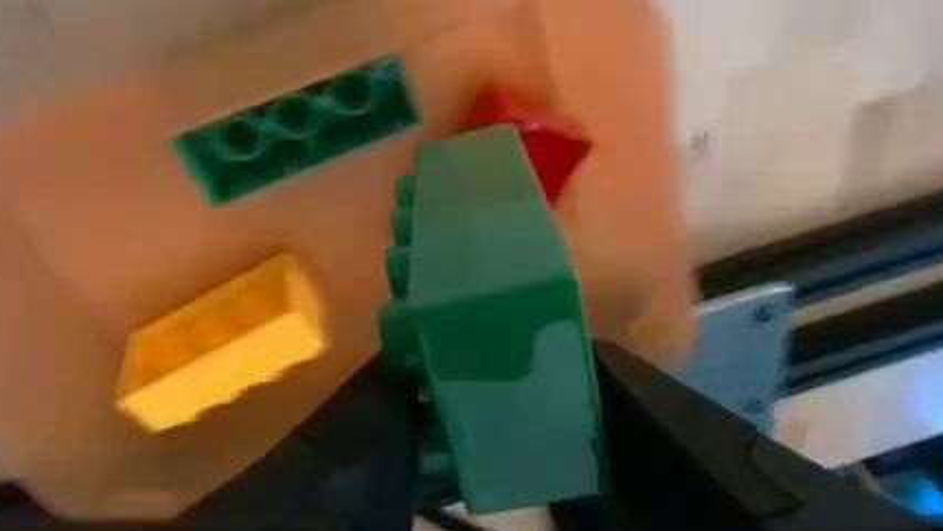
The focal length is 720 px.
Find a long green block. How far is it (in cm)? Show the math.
Pixel: (294, 128)
Endpoints: (191, 173), (410, 90)
Apparent span = sqrt((410 - 191)^2 + (173 - 90)^2) = 234 px
Physical span ≈ 6.2 cm
Depth = focal length * physical span / apparent span = 720 * 6.2 / 234 = 19.1 cm
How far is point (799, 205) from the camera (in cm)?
27.3
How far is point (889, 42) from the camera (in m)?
0.237
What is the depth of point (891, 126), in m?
0.258
